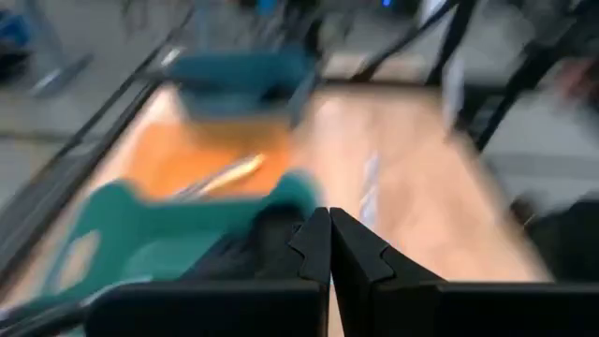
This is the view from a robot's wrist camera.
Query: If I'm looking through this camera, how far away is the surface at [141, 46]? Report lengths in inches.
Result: Roughly 120.9 inches
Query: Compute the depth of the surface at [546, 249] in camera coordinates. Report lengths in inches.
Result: Roughly 17.5 inches
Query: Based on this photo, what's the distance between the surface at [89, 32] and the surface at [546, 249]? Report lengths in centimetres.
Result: Roughly 418.0 centimetres
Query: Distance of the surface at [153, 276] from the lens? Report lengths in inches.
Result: Roughly 15.6 inches
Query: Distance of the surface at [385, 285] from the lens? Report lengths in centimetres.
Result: Roughly 5.6 centimetres
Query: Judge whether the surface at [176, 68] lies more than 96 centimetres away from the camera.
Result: No
